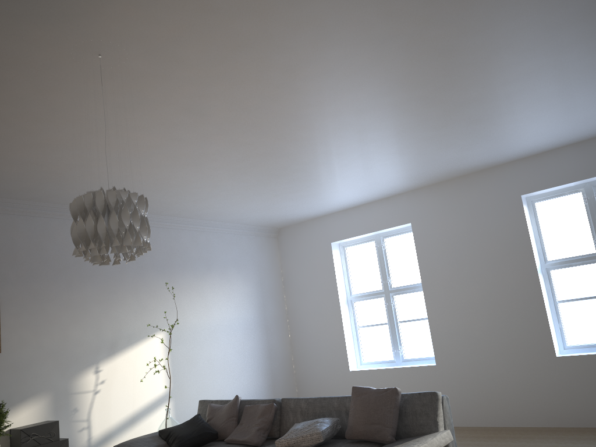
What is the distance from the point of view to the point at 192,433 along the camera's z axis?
4.42 m

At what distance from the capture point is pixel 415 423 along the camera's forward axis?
3685 mm

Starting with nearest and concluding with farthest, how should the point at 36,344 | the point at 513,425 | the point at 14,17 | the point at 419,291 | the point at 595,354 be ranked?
the point at 14,17
the point at 36,344
the point at 595,354
the point at 513,425
the point at 419,291

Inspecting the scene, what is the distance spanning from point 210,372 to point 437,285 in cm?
287

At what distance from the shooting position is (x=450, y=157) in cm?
518

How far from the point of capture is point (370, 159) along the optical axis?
193 inches

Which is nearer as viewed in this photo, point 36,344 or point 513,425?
point 36,344

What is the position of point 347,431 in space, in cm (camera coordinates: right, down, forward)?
(37, 149, 384)

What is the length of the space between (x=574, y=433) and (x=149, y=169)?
15.2ft

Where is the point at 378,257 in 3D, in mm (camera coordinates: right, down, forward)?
(1062, 344, 6851)

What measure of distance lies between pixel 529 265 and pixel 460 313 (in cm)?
93

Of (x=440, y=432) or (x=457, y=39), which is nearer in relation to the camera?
(x=457, y=39)

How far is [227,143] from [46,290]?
7.58ft

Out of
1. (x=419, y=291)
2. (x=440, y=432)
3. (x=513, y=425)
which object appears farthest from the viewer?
(x=419, y=291)

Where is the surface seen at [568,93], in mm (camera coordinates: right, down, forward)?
(2067, -1050, 3938)

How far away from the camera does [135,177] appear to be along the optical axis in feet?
14.8

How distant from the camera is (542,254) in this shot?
5595 millimetres

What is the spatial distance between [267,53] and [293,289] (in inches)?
195

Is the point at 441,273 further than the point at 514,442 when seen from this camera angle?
Yes

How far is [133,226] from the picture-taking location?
242 cm

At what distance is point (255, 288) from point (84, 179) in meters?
3.18

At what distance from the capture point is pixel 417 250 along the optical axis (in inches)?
247

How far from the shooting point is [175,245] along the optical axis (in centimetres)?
611
